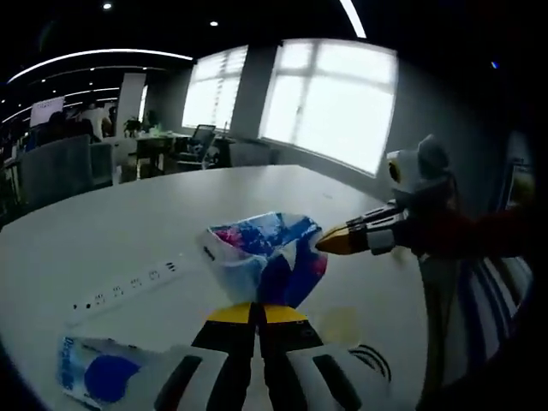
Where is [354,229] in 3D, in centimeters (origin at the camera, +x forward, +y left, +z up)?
(19.3, -10.0, -1.5)

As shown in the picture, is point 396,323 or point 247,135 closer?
point 396,323

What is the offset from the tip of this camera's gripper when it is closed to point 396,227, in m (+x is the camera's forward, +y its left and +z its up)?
(0.036, -0.141, 0.039)

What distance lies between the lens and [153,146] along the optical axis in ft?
7.427

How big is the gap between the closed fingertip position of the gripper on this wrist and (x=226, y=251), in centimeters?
3.8

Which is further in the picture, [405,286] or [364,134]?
[364,134]

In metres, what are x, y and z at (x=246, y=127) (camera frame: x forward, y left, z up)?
(2.402, 0.310, 1.295)

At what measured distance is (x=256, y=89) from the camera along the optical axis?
83.52 inches

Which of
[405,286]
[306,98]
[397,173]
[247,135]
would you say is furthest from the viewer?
[247,135]

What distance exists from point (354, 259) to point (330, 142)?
68.59 inches

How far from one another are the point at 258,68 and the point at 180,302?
287.3 cm

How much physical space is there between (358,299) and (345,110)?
6.483ft

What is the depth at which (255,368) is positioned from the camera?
0.186 metres

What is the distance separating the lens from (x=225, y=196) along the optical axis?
65.0cm

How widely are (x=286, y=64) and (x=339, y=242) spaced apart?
103.81 inches

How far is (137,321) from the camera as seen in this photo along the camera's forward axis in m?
0.196

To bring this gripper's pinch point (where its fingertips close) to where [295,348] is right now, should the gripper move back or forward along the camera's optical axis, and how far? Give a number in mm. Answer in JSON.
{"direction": "back", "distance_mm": 64}

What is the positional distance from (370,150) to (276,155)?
1168 mm

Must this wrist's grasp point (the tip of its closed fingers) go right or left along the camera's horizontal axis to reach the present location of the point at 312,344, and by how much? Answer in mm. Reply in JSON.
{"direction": "right", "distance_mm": 22}

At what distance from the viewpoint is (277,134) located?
2206 millimetres

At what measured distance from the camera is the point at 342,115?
1.651m

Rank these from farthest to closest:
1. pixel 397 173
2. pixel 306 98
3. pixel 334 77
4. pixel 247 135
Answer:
pixel 247 135, pixel 306 98, pixel 334 77, pixel 397 173

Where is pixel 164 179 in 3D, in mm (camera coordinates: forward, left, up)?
(700, 453, 164)

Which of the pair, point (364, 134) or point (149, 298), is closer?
point (149, 298)

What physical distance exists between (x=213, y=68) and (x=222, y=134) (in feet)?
4.917

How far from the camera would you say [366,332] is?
25.5 cm

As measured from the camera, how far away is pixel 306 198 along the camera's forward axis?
83.9 cm
